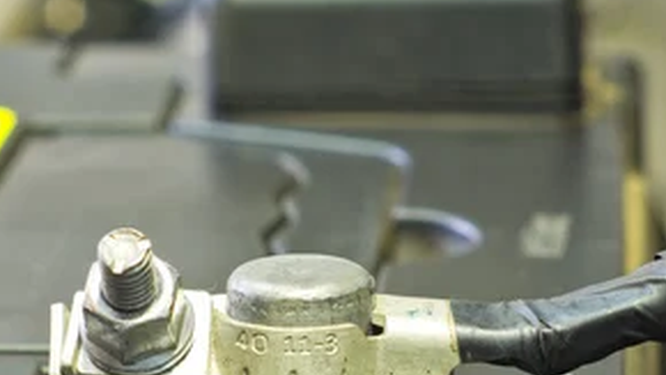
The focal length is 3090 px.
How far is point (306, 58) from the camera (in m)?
0.454
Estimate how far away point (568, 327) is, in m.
0.343
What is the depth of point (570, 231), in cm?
41.0
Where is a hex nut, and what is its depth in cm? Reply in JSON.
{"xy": [141, 327], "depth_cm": 33.6}
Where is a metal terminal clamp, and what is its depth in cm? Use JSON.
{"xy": [262, 350], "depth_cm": 33.8}
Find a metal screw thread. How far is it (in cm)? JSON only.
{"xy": [127, 270], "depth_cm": 33.2}
